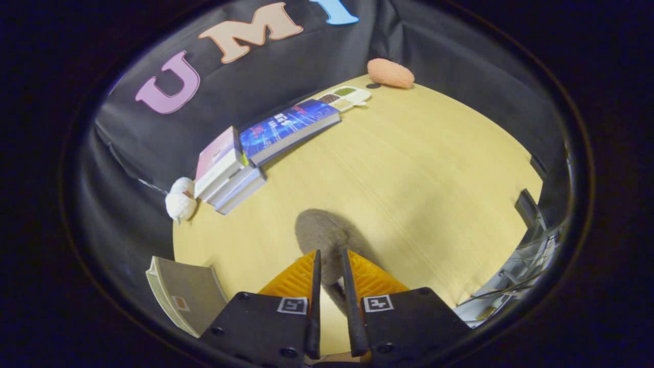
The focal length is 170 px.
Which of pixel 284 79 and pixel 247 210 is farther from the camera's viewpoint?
pixel 284 79

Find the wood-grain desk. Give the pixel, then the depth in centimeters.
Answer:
(434,168), 28.5 centimeters

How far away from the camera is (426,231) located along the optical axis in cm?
23.9

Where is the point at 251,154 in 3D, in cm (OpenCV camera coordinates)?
(-20.8, -10.6, 38.4)

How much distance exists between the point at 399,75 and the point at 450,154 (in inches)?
15.43

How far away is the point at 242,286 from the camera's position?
11.30 inches

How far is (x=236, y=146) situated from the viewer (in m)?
0.403

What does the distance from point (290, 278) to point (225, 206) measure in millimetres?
403

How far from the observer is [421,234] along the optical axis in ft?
0.784

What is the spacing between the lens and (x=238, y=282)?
0.967 ft

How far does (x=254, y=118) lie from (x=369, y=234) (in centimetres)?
75.9

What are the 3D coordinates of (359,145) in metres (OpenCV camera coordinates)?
(0.063, -0.120, 0.376)

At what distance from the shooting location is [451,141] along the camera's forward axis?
299mm

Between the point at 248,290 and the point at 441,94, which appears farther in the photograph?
the point at 441,94

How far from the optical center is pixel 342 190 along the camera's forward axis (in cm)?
32.9

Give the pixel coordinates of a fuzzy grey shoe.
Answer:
(327, 240)

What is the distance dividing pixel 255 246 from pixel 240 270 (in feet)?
0.284

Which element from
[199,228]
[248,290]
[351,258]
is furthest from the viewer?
[199,228]

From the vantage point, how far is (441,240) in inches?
8.69
